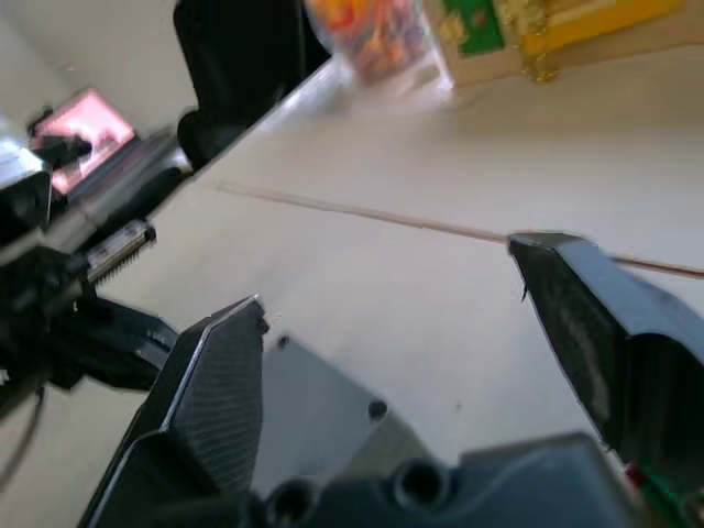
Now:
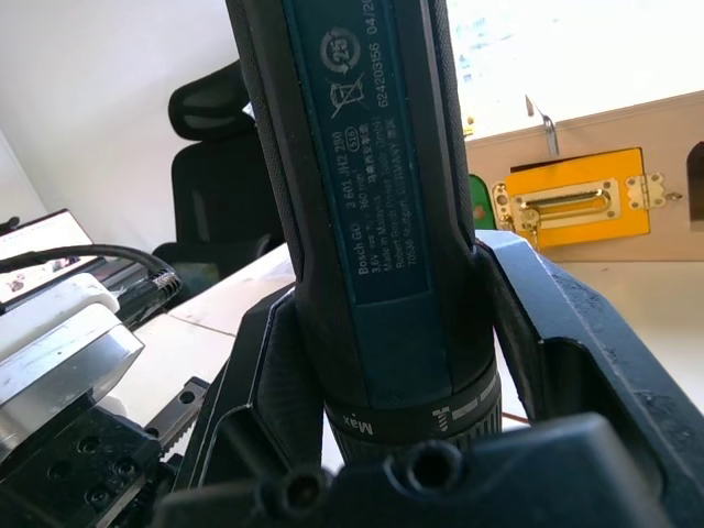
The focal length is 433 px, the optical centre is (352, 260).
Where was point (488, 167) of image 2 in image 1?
out of view
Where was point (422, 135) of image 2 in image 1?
out of view
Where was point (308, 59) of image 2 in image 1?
out of view
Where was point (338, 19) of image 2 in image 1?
out of view
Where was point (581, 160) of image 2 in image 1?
out of view
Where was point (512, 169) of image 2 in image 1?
out of view
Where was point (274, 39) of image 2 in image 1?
out of view
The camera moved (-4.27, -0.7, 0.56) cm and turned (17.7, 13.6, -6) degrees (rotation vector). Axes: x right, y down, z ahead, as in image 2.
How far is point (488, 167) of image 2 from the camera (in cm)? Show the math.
In image 1: out of view, so can't triangulate
Depth ≈ 33.6 cm
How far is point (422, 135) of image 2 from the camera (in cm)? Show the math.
In image 1: out of view, so can't triangulate
Depth ≈ 6.3 cm
